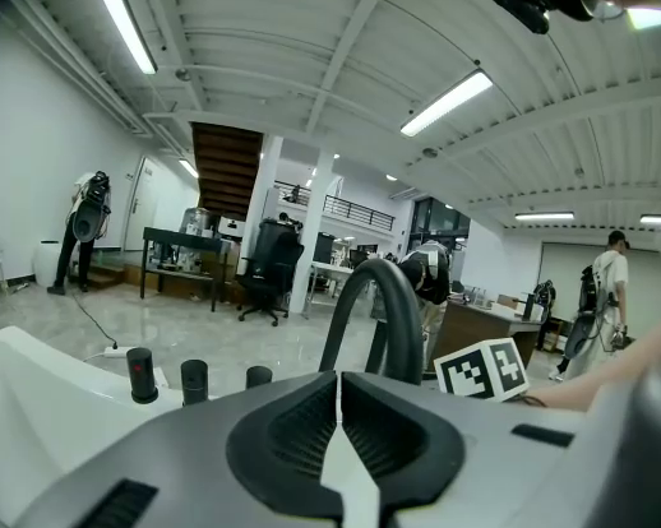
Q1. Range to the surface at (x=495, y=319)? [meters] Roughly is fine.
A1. 0.9m

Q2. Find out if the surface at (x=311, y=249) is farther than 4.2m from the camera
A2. Nope

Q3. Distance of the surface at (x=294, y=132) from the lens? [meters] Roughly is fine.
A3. 2.7m

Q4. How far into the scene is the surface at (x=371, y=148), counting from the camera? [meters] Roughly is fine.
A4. 3.1m

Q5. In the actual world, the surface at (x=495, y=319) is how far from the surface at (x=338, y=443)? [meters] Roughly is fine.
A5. 1.1m

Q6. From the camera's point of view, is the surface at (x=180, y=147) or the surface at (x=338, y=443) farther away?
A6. The surface at (x=180, y=147)

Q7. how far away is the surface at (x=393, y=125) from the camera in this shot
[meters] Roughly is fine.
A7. 2.3m

